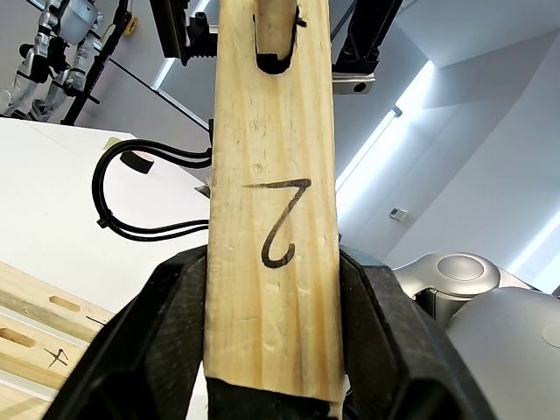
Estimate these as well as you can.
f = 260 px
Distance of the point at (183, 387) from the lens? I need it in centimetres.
6.6cm.
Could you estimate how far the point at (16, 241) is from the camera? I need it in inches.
13.7in.
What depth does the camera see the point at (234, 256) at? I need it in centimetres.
8.4cm.
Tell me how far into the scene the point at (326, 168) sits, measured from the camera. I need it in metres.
0.089m.
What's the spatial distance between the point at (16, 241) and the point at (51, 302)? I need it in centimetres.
13.6cm.
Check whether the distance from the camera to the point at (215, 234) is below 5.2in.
Yes.
